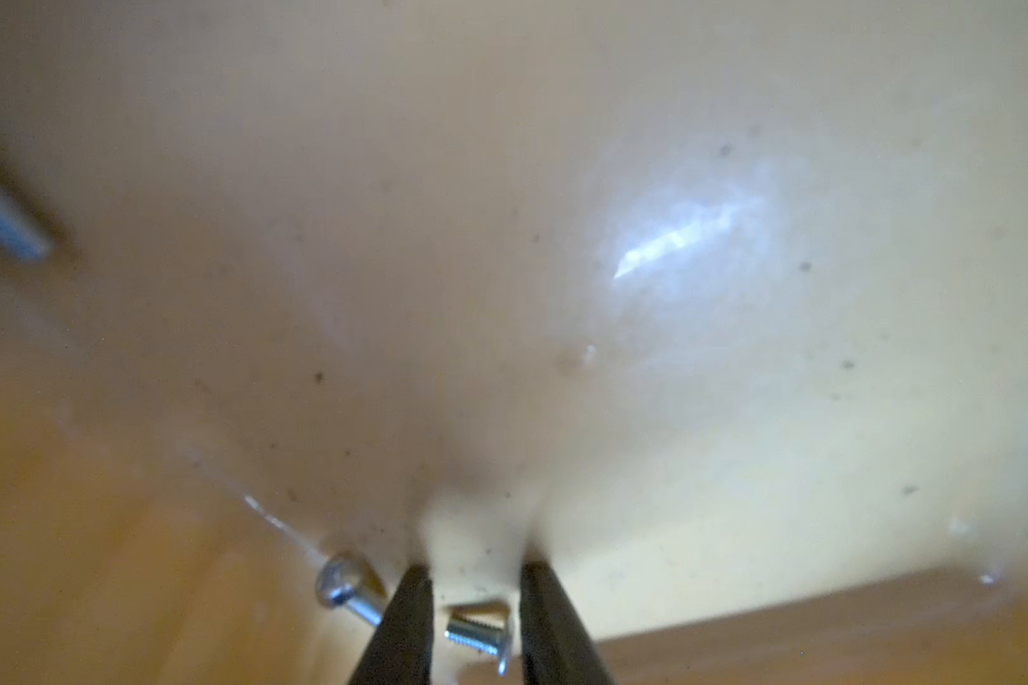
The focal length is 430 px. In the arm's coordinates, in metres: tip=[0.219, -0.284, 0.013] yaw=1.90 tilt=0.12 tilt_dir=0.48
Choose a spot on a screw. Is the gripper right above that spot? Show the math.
Screw: at (346, 583)
Spot straight below the gripper: (470, 589)
Error right in the image ≈ -0.025 m
Error up in the image ≈ 0.011 m
Image right, in the arm's axes = (cos(yaw), sin(yaw)) = (cos(1.90), sin(1.90)) = (-0.323, 0.946)
Image up, in the arm's axes = (-sin(yaw), cos(yaw)) = (-0.946, -0.323)
Move = error right × image right + error up × image up = -0.025 × (-0.323, 0.946) + 0.011 × (-0.946, -0.323) = (-0.002, -0.027) m
Goal = tip + move = (0.219, -0.284) + (-0.002, -0.027) = (0.217, -0.311) m
Distance to move = √((-0.002)² + (-0.027)²) = 0.027 m
Lined up (within 0.02 m)? 0.027 ≥ 0.02, so no
